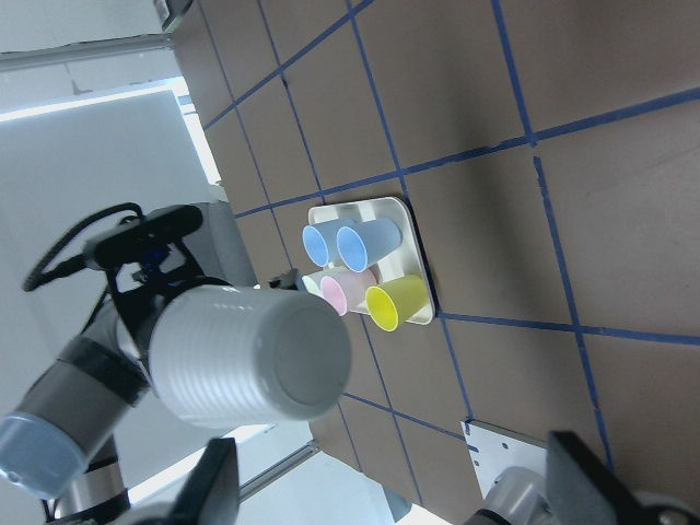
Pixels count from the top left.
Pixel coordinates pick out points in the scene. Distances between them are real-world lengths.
Q1. Judging from the image, how far is the spot at pixel column 230, row 61 from the spot at pixel column 89, row 458?
A1. Close to 897 mm.

Q2. Which is the far one, the spot at pixel column 89, row 458 or the spot at pixel column 106, row 104?
A2. I'd go with the spot at pixel column 106, row 104.

Q3. The spot at pixel column 318, row 100 — depth?
A3. The camera is 879 mm from the spot at pixel column 318, row 100.

Q4. How far are the spot at pixel column 300, row 354 and the spot at pixel column 92, row 348 from each other?
A4. About 218 mm.

Q5. From where this photo was taken, how far away is the spot at pixel column 230, row 61?
A5. Its depth is about 1080 mm.

Q6. What's the as-the-crow-flies distance from the spot at pixel column 106, row 104 to the spot at pixel column 318, row 100?
A6. They're about 1200 mm apart.

Q7. Along the optical axis, what's the offset from the spot at pixel column 300, row 354 to the spot at pixel column 92, row 348?
A7. Around 119 mm, I think.

Q8. distance from camera to the spot at pixel column 661, row 296?
A8. 526 mm.

